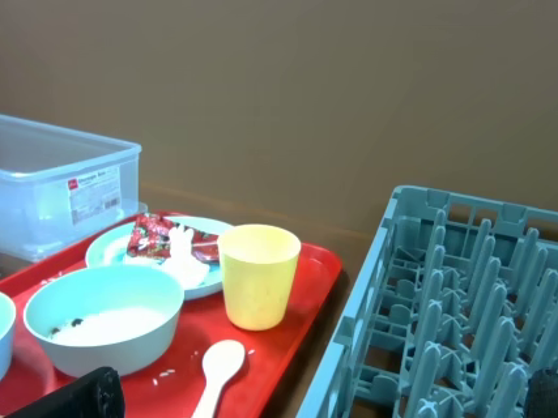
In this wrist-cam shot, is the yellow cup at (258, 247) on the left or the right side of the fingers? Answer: Left, I think.
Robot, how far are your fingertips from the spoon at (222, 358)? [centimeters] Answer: Looks like 28.3 centimeters.
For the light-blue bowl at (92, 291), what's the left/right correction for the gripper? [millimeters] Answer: 213 millimeters left.
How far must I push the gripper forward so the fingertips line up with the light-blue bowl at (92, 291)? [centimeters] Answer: 25.3 centimeters more.
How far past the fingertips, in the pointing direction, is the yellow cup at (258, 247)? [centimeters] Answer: Estimated 30.0 centimeters.
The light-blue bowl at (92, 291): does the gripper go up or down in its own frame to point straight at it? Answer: Shift down.
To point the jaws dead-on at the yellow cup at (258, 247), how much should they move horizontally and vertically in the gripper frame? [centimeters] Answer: Move 6.8 centimeters left and 11.3 centimeters down.
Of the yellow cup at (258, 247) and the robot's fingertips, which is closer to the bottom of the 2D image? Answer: The robot's fingertips are closer to the bottom edge than the yellow cup at (258, 247).
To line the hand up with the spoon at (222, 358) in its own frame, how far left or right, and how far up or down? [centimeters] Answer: Move 8.8 centimeters left and 17.2 centimeters down.
